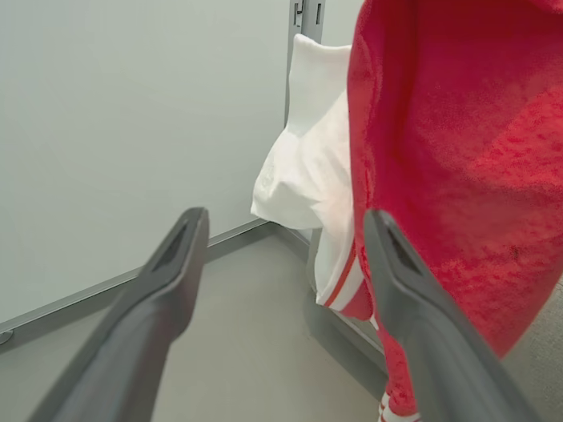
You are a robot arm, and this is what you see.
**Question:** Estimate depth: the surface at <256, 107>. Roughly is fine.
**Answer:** 76 centimetres

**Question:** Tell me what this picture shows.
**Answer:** Red fabric and white fabric hang on the right, beyond two dark gripper fingers, with pale grey panels and a grey surface around them.

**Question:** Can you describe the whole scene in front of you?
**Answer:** Your two dark gripper fingers reach in from the bottom of the view, spread apart. On the right hangs a large piece of red fabric, with white fabric that has a red stripe beside it. A plain pale panel fills the upper left, above a smooth grey surface.

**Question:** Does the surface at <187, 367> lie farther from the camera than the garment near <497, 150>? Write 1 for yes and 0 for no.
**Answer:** 1

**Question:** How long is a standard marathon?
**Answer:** A standard marathon is about 42.2 kilometres long.

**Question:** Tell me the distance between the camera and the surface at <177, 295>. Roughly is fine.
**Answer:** 9 centimetres

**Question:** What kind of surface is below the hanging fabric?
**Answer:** A smooth, plain grey surface

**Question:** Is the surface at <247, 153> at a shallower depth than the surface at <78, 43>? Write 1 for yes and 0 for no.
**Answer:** 0

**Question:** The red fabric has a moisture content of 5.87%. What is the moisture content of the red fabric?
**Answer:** 5.87%

